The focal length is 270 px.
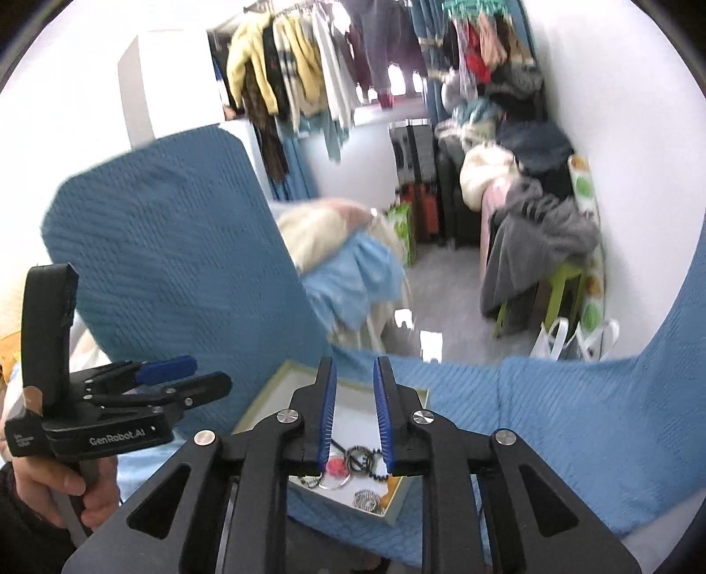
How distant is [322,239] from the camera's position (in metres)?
0.611

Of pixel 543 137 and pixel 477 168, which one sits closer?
pixel 543 137

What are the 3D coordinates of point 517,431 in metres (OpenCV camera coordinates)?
(0.265, 0.214, 0.328)

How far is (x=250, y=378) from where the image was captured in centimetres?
39.0

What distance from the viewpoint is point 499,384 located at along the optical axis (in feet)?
1.325

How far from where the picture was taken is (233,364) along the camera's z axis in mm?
366

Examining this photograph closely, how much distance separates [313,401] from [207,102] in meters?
2.558

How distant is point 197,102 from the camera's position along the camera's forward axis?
153.5 centimetres

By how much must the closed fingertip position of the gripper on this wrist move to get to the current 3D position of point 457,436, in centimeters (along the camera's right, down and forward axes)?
(3.0, 0.4, -6.3)

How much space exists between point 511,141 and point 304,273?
111.1 cm

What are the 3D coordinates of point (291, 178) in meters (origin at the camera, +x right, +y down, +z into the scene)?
(-0.543, -1.093, 2.330)

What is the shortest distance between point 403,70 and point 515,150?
0.706 meters

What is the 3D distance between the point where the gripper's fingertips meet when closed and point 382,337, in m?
1.077

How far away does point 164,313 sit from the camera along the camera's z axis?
0.924 ft

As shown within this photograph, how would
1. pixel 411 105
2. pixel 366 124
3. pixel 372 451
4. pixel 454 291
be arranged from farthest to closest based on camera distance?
pixel 366 124 > pixel 411 105 > pixel 454 291 > pixel 372 451

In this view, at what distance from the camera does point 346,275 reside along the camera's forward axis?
0.661 metres

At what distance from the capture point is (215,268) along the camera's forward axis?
1.156ft

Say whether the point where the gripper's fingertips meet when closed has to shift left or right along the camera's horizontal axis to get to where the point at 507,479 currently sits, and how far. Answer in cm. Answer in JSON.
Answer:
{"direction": "right", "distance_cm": 3.9}

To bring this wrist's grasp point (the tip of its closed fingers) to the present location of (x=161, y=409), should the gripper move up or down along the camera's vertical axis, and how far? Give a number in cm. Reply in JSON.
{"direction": "down", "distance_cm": 2.3}

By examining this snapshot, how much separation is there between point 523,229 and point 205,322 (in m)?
0.859

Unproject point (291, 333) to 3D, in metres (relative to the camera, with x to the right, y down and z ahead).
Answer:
(-0.103, 0.069, 0.477)

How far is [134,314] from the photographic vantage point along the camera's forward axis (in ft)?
0.795

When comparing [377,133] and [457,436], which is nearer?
[457,436]

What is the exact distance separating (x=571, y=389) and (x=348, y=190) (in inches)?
93.63

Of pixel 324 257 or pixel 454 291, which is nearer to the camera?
pixel 324 257

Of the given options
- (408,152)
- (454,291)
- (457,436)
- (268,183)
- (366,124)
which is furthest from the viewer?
(268,183)

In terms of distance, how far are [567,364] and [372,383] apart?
0.398 m
